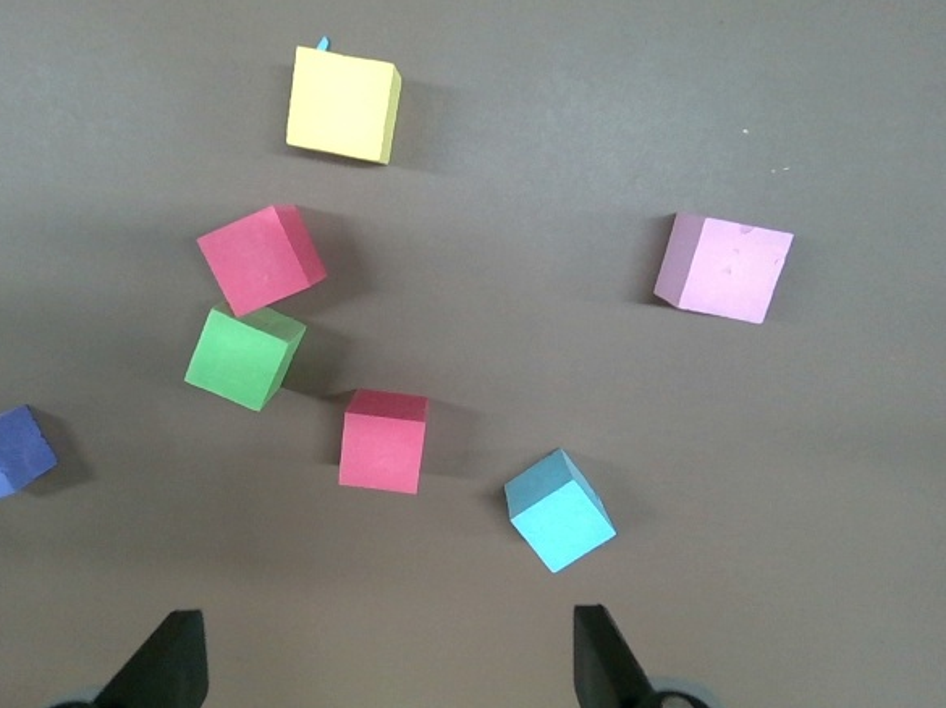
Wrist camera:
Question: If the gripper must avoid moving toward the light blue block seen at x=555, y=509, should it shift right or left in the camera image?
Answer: Left

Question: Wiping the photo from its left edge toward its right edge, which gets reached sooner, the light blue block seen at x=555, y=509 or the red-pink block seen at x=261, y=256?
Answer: The red-pink block

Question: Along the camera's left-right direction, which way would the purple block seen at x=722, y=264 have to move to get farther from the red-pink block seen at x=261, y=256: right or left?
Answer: Right

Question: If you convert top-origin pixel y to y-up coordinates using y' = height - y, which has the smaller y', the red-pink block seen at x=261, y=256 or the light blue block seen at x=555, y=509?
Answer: The light blue block

